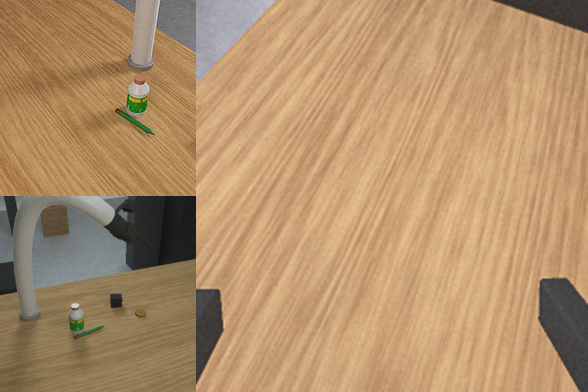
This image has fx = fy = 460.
What's the depth to the spot at (287, 365)?
(1) 0.41 m (2) 0.80 m
1
Of the spot at (364, 374) and the spot at (491, 65), is the latter farther from the camera?
(1) No (2) Yes
2
Would you say the spot at (349, 353) or the spot at (481, 38) is farther from the camera?
(1) the spot at (349, 353) (2) the spot at (481, 38)
2
